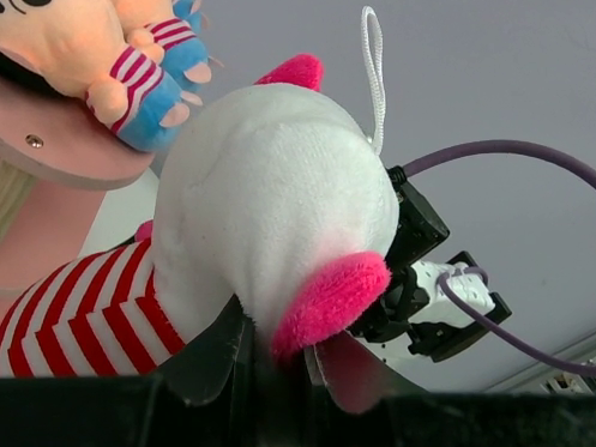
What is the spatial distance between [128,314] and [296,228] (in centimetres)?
7.9

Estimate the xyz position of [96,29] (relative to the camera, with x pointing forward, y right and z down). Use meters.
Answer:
(0.350, -0.153, -0.148)

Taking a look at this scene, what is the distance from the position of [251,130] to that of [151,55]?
0.35 meters

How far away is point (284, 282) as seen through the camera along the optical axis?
0.11 m

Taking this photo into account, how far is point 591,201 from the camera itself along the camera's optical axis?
771 mm

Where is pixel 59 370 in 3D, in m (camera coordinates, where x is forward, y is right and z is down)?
(0.155, -0.082, 0.051)

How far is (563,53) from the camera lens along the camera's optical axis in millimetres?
726

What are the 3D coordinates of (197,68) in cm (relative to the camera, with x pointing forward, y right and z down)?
(48.6, -10.5, -16.1)

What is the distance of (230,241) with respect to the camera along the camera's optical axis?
12.3cm

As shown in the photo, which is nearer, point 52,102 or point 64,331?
point 64,331

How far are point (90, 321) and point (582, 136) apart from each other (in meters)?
0.79

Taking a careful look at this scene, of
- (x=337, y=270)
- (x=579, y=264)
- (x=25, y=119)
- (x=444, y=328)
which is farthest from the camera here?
(x=579, y=264)

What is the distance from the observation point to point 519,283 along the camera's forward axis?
848 millimetres

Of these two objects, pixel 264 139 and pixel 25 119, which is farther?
pixel 25 119

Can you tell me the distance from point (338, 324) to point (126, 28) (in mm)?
436

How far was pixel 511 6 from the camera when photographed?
73.8 centimetres

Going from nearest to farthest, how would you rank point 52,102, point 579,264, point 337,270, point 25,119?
1. point 337,270
2. point 25,119
3. point 52,102
4. point 579,264

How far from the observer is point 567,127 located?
2.450ft

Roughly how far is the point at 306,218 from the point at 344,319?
0.086 ft

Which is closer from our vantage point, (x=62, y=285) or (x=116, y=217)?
(x=62, y=285)

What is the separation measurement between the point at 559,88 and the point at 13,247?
0.78 metres

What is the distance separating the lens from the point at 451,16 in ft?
2.54

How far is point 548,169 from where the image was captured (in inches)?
30.78
